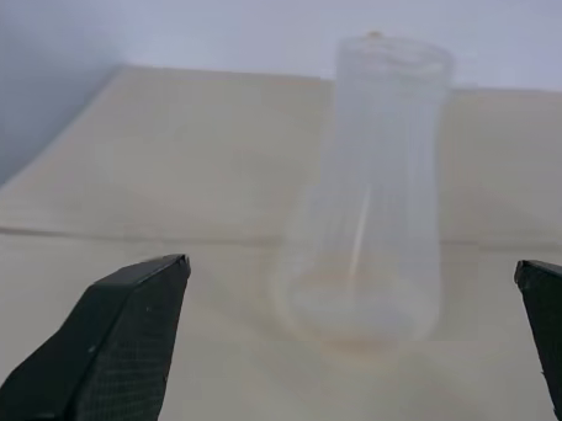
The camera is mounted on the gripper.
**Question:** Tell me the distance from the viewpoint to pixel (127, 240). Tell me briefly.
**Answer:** 31.1 centimeters.

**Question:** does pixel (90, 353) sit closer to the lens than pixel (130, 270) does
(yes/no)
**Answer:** Yes.

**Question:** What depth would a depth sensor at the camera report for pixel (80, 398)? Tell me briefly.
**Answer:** Depth: 5.8 centimeters.

